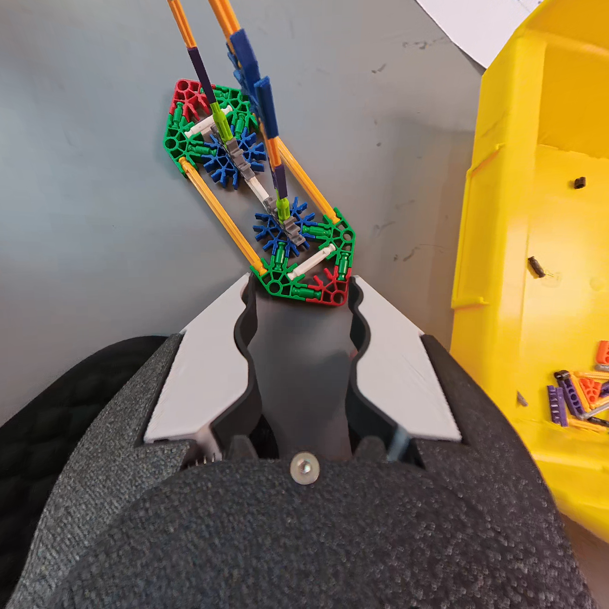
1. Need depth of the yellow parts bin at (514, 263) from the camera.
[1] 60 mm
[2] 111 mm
[2] 111 mm
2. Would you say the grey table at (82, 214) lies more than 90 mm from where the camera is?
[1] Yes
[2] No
[1] Yes
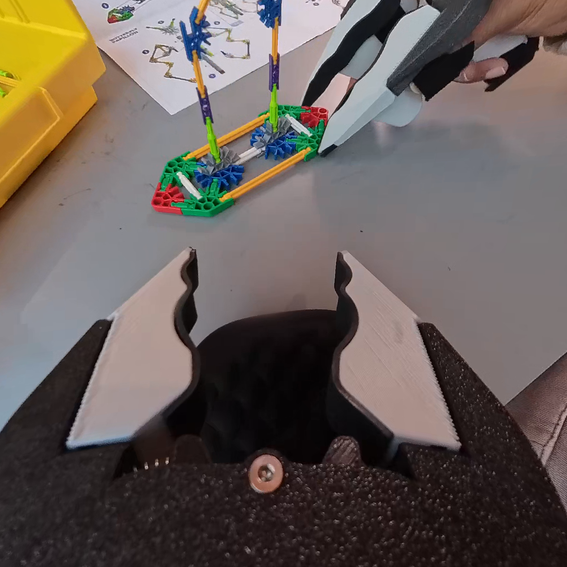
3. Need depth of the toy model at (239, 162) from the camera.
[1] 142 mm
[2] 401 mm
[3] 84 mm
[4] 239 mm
[4] 239 mm
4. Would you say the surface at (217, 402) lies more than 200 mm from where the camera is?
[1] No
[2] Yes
[1] No
